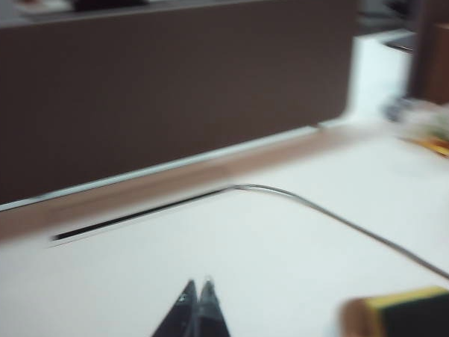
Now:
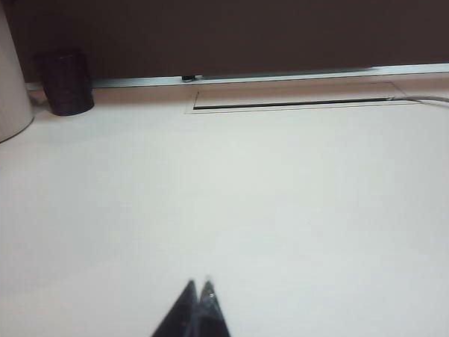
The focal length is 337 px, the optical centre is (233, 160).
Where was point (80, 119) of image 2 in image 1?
out of view
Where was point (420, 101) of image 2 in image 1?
[244, 187]
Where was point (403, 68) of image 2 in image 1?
[231, 149]
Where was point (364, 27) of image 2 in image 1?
[193, 129]
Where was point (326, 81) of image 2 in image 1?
[172, 173]
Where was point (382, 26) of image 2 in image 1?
[207, 126]
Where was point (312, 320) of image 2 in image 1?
out of view
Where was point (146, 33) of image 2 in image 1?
out of view
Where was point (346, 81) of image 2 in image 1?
[189, 170]
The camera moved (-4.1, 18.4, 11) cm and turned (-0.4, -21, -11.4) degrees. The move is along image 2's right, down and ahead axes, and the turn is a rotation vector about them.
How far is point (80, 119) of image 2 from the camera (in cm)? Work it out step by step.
Same point in image 1: out of view, so can't triangulate
Estimated depth ≈ 59.0 cm
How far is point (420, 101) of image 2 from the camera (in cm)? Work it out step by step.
Same point in image 1: (244, 187)
Lens distortion: small
Corrected for the turn = (244, 187) rotated by (0.4, 21, 11.4) degrees = (368, 202)
Shift in y = 202 − 101 = 101 px
Pixels from centre = 202 − 160 = 42 px
Depth = (focal length × move down − pixels from centre × move ahead) ÷ shift = (337 × 18.4 − 42 × 11) ÷ 101 = (6200.8 − 462) ÷ 101 = 5738.8 ÷ 101 = 56.8 cm
